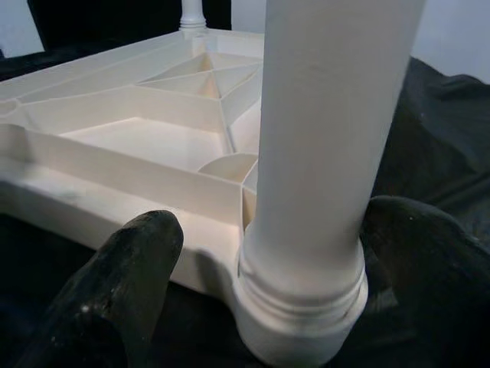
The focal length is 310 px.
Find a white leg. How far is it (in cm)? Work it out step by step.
Pixel: (193, 21)
Endpoints: (182, 15), (203, 15)
Size in pixels = 203 − 182 = 21 px
Physical size ≈ 3.4 cm
Distance from the camera = focal length × physical size / size in pixels = 310 × 3.4 / 21 = 50.2 cm
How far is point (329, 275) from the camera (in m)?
0.093
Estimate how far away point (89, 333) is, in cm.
5.6
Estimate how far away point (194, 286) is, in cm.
14.1
